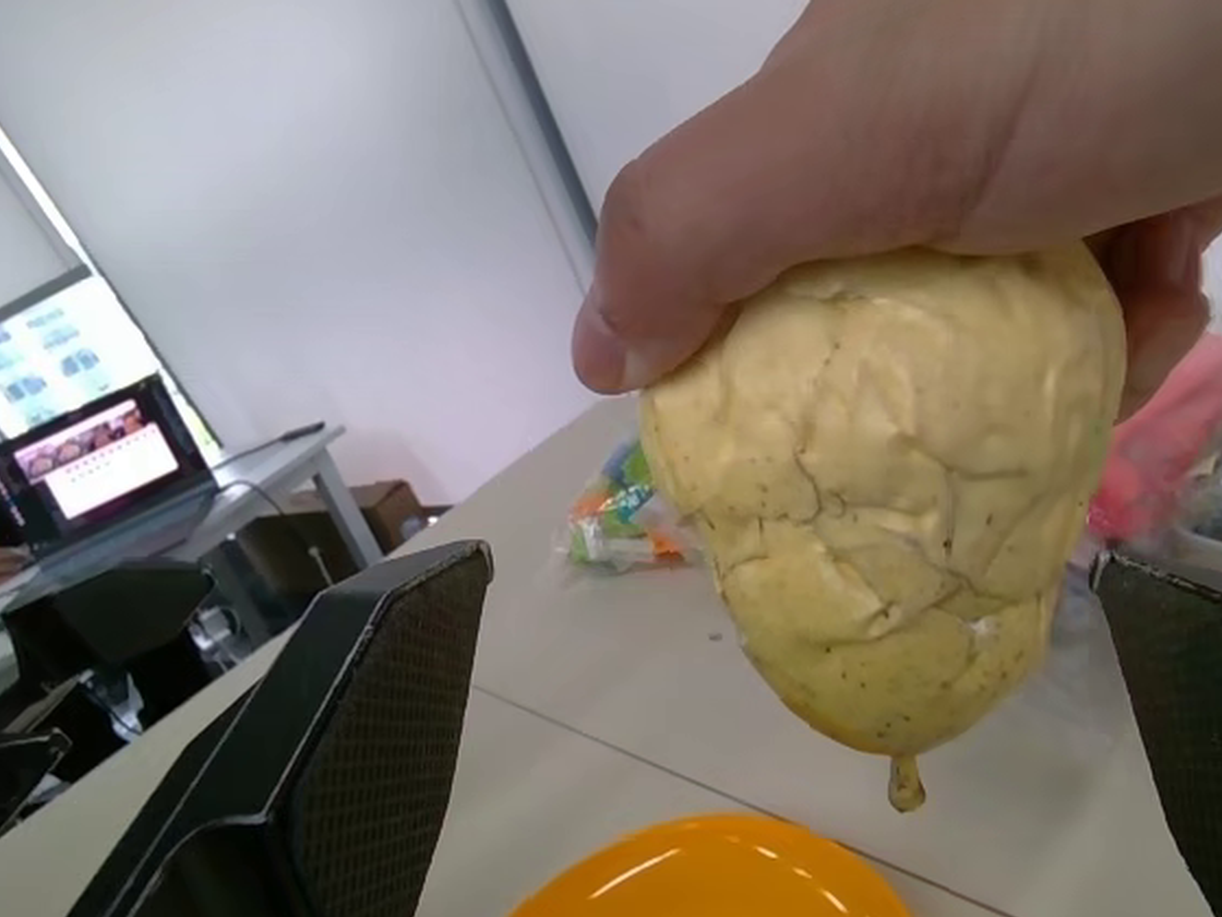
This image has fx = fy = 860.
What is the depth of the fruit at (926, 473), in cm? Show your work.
Actual span ≈ 6.0 cm
Edges: (739, 634), (1120, 307)
Span in pixels = sqrt((1120 - 739)^2 + (634 - 307)^2) = 502 px
Depth = focal length * actual span / span in pixels = 860 * 6.0 / 502 = 10.3 cm
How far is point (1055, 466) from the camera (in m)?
0.09
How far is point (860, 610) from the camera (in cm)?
9.7
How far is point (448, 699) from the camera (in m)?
0.09
